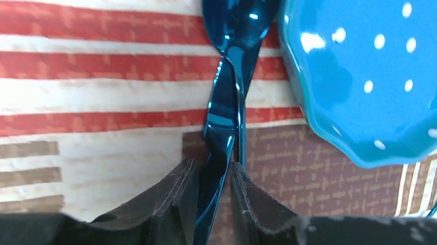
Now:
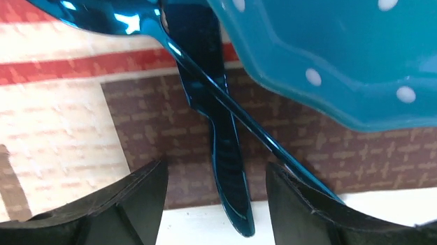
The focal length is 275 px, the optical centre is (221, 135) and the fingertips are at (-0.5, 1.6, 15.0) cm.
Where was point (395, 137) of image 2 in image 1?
[367, 178]
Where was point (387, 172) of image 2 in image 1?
[364, 207]
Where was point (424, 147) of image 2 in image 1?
[382, 186]
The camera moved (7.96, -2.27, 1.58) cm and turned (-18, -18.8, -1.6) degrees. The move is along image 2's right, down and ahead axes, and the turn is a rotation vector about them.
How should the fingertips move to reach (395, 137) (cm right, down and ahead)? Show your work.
In image 1: (367, 178)
Lens distortion: small
Without the rotation = (367, 178) rotated by (18, 18.8, 1.6) degrees = (512, 97)
Shift in x = 512 - 395 = 117 px
Pixels from centre = 512 - 221 = 291 px
Depth = (focal length · move right - pixels from centre · move ahead) / shift = (275 · 7.96 - 291 · 1.58) / 117 = (2189 - 459.78) / 117 = 1729.22 / 117 = 14.8 cm
Right of the camera = (x - centre x) · depth / focal length = (395 - 221) · 14.8 / 275 = 9.4 cm
Down from the camera = (y - centre y) · depth / focal length = (137 - 135) · 14.8 / 275 = 0.1 cm
Offset = (right, down, depth) - fingertips = (9.4, 0.1, 14.8) - (-0.5, 1.6, 15.0) = (9.9, -1.5, -0.2) cm
If I closed now, would that point be between the fingertips? no
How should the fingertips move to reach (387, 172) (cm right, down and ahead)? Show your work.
In image 1: (364, 207)
Lens distortion: small
Without the rotation = (364, 207) rotated by (18, 18.8, 1.6) degrees = (497, 132)
Shift in x = 497 - 387 = 110 px
Pixels from centre = 497 - 221 = 276 px
Depth = (focal length · move right - pixels from centre · move ahead) / shift = (275 · 7.96 - 276 · 1.58) / 110 = (2189 - 436.08) / 110 = 1752.92 / 110 = 15.9 cm
Right of the camera = (x - centre x) · depth / focal length = (387 - 221) · 15.9 / 275 = 9.6 cm
Down from the camera = (y - centre y) · depth / focal length = (172 - 135) · 15.9 / 275 = 2.1 cm
Offset = (right, down, depth) - fingertips = (9.6, 2.1, 15.9) - (-0.5, 1.6, 15.0) = (10.1, 0.5, 0.9) cm
If I closed now, would that point be between the fingertips? no
